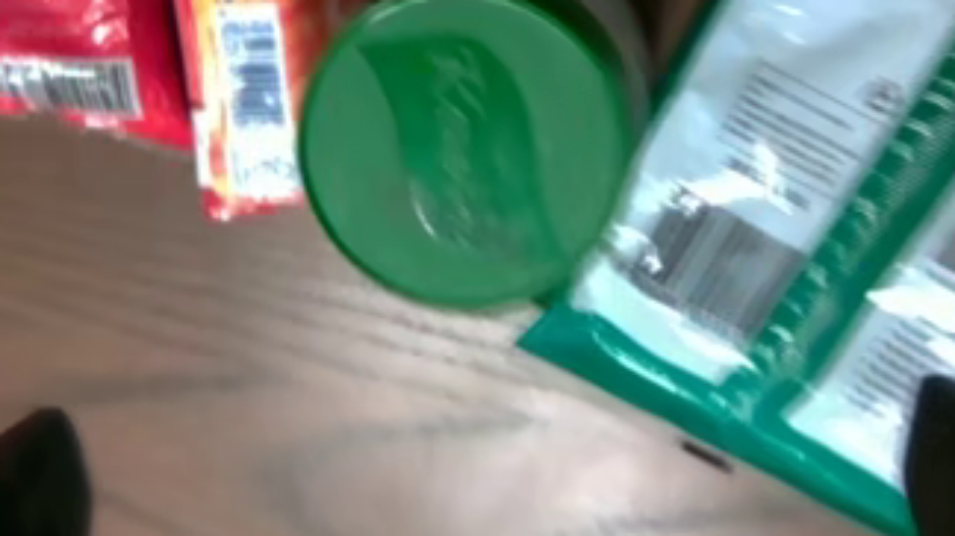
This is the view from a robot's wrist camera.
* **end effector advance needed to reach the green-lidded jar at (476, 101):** 9.2 cm
